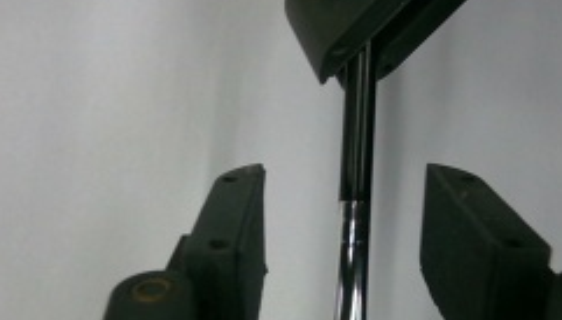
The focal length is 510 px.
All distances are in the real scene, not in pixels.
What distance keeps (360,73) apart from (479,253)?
57mm

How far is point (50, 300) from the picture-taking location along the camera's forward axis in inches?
7.11

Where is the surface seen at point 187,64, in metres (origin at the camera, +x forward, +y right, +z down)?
(0.189, -0.034, -0.035)

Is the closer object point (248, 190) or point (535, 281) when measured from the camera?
point (535, 281)

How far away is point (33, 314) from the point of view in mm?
180

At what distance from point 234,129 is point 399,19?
0.279 ft

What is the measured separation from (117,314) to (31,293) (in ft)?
0.440

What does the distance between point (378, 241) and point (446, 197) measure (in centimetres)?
9.9

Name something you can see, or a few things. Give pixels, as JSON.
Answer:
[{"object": "thin makeup brush", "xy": [348, 276]}]

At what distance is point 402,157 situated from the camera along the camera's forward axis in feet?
0.621

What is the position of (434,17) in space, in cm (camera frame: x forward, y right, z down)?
(12.0, 3.7, -3.4)

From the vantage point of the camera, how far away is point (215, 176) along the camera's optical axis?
18.6 cm

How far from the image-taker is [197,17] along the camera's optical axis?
191mm

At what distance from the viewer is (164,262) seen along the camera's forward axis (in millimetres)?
183

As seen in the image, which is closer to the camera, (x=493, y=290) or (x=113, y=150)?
(x=493, y=290)

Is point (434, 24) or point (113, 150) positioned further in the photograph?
point (113, 150)

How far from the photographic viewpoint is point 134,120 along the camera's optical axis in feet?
0.614

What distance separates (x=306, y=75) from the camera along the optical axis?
191 millimetres
